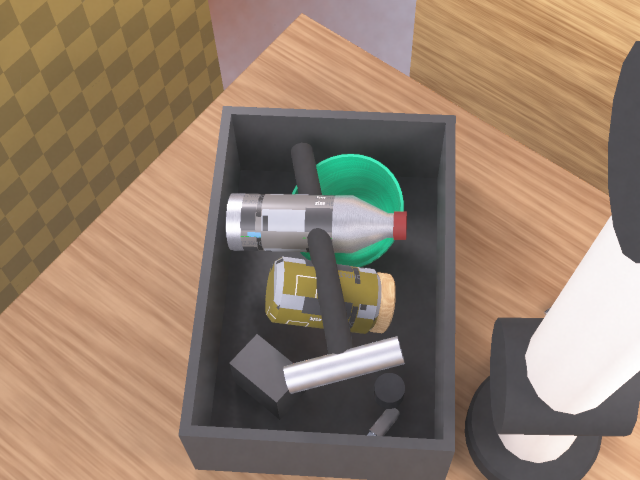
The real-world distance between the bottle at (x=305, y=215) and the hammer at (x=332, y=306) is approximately 11.5 centimetres.
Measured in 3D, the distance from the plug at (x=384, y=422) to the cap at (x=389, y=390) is 3.7 centimetres.
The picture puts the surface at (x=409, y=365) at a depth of 109.9 centimetres.
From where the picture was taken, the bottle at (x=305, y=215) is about 103.5 centimetres away.
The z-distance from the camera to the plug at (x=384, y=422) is 105.4 centimetres.
